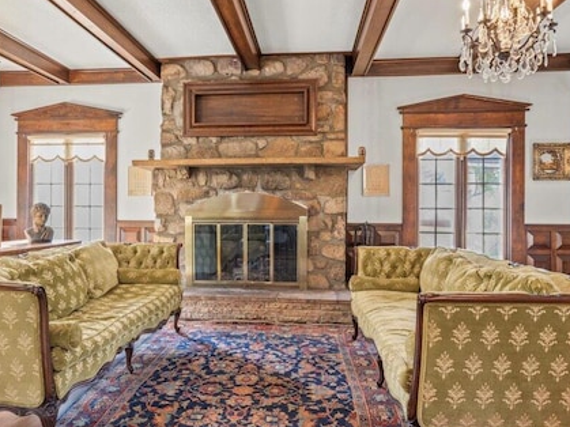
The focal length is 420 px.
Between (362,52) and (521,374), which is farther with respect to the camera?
(362,52)

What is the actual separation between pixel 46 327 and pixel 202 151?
10.9 feet

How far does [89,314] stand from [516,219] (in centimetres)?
477

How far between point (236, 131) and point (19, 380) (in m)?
3.53

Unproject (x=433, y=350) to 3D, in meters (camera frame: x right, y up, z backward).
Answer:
(0.61, -0.56, -1.78)

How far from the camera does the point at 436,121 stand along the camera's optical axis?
5.13m

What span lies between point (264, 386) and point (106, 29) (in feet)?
10.7

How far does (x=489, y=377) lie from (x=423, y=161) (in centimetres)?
384

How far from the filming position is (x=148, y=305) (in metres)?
2.97

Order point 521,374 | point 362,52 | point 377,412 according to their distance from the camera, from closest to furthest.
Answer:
point 521,374 → point 377,412 → point 362,52

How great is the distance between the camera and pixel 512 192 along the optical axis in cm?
519

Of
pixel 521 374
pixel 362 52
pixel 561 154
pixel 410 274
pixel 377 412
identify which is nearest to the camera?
pixel 521 374

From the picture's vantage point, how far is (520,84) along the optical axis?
5.13 metres

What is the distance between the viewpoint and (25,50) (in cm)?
430

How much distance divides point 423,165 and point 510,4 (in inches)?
102

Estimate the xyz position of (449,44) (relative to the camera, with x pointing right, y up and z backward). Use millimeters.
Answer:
(1738, 1805, -4601)

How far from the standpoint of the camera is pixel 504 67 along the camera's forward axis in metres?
3.01

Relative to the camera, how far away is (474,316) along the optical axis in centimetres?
176

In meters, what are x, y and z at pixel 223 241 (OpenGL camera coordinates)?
(-0.72, -0.32, -4.80)

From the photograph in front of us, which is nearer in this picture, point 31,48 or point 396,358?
point 396,358

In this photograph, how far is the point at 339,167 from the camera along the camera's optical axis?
4.78 metres

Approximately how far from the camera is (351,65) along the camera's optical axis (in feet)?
16.4

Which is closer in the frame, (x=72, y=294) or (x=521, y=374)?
(x=521, y=374)
